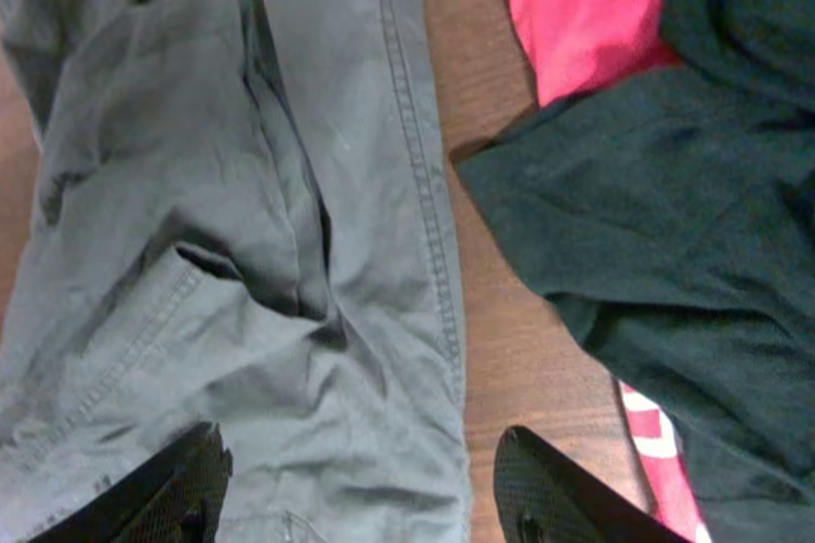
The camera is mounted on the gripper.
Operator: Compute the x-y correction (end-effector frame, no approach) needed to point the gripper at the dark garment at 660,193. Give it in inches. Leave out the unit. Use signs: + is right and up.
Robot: [5.1, 0.5]
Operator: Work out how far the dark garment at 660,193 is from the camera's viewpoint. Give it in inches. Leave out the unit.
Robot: 8.4
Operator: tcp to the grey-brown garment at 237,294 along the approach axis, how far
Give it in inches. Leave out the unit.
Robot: 6.2
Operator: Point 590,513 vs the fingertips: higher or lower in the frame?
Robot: lower
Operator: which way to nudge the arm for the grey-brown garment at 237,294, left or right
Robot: left
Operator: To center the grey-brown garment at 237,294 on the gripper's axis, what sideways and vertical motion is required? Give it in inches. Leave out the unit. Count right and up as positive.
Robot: [-2.6, -1.9]
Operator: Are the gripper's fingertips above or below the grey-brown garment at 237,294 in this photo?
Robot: below
